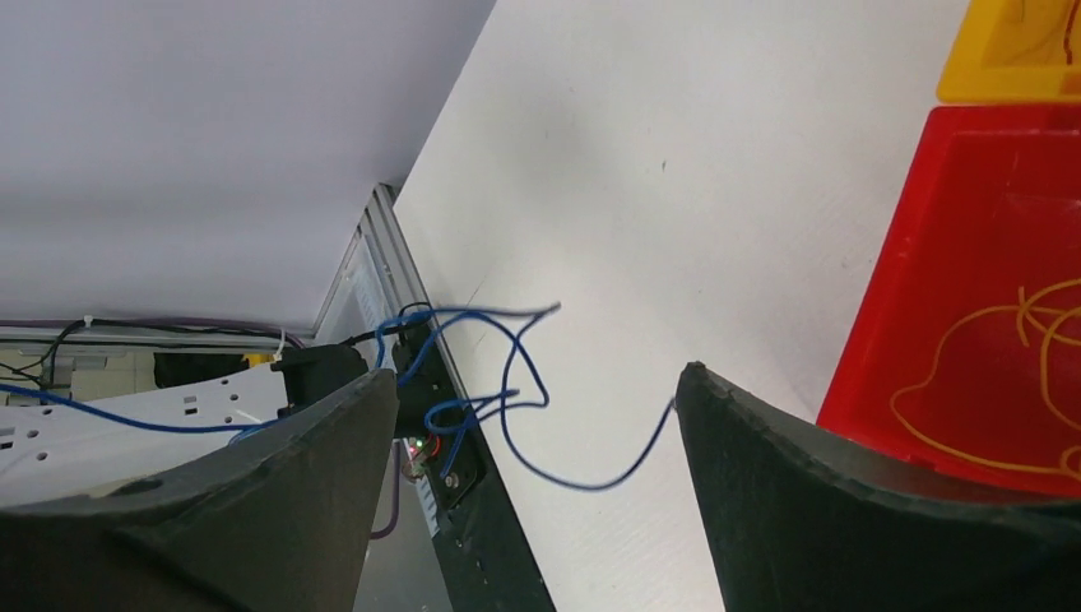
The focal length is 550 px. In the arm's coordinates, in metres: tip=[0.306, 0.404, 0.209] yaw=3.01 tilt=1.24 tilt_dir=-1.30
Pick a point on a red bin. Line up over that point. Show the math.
Red bin: pixel (1007, 255)
Where the gripper would land: (827, 388)
Gap right in the image ≈ 0.078 m
Gap up in the image ≈ 0.051 m
Image right, in the arm's axes = (cos(yaw), sin(yaw)) = (cos(3.01), sin(3.01)) = (-0.991, 0.131)
Image up, in the arm's axes = (-sin(yaw), cos(yaw)) = (-0.131, -0.991)
Move = gap right × image right + gap up × image up = 0.078 × (-0.991, 0.131) + 0.051 × (-0.131, -0.991) = (-0.084, -0.040) m
Target = tip + move = (0.306, 0.404) + (-0.084, -0.040) = (0.222, 0.364) m
Length of the move = √((-0.084)² + (-0.040)²) = 0.093 m
Already lined up (within 0.02 m)? 0.093 ≥ 0.02, so no
